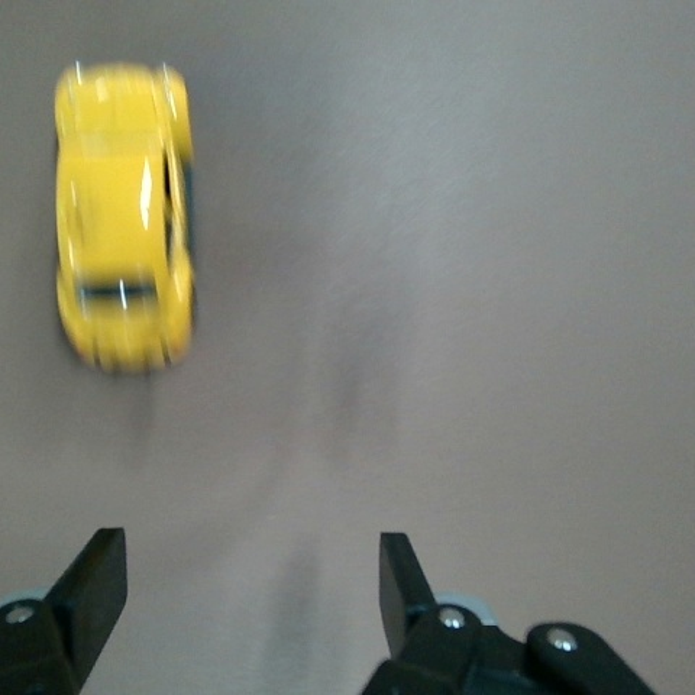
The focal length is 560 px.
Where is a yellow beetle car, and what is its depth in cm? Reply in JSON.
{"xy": [120, 115], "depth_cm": 18.4}
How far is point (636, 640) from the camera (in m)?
0.22
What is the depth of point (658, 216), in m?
0.23
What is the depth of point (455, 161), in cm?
23.0
